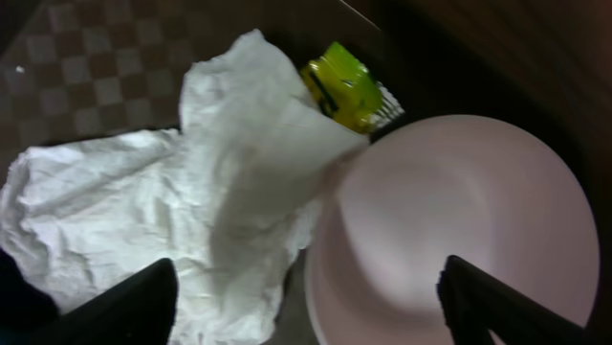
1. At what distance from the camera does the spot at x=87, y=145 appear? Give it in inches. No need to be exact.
About 6 in.
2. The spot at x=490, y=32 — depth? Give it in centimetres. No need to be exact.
The camera is 17 cm from the spot at x=490, y=32.
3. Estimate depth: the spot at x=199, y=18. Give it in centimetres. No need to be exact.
About 15 cm.
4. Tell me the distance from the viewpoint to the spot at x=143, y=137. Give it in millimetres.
Approximately 148 mm.
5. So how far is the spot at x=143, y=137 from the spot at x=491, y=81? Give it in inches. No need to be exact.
Somewhere around 7 in.
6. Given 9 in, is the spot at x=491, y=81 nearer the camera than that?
yes
